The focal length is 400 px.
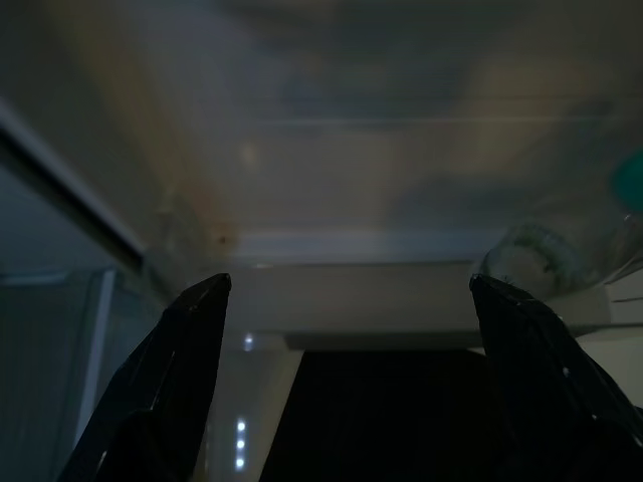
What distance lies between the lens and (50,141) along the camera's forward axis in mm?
217

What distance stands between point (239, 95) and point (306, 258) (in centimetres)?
17.2

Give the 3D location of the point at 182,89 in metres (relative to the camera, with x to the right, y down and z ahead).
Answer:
(-0.091, -0.098, 0.256)

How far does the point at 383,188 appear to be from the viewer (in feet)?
1.132

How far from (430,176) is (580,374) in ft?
0.893

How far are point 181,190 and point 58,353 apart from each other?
0.746 feet

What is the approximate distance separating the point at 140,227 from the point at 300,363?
45.2 centimetres

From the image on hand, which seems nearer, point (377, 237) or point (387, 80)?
point (387, 80)

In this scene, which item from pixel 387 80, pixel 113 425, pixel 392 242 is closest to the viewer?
pixel 113 425

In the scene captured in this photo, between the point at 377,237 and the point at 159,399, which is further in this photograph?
the point at 377,237

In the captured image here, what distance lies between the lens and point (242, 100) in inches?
10.35

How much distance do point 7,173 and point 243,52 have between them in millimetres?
176

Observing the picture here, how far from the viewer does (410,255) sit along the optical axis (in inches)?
14.88

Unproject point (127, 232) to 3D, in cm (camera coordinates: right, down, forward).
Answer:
(-14.5, -0.7, 29.3)

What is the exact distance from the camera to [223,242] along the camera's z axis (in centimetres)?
39.3

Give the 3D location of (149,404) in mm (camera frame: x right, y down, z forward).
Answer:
(-29, 27, 65)

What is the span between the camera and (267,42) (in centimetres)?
22.4

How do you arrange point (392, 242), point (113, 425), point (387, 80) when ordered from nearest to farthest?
point (113, 425)
point (387, 80)
point (392, 242)

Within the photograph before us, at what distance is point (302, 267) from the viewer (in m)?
0.385

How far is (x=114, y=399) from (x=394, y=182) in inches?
11.69

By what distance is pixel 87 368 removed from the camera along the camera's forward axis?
391 millimetres

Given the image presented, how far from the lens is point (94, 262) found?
40.2cm

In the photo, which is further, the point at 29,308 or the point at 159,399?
the point at 29,308
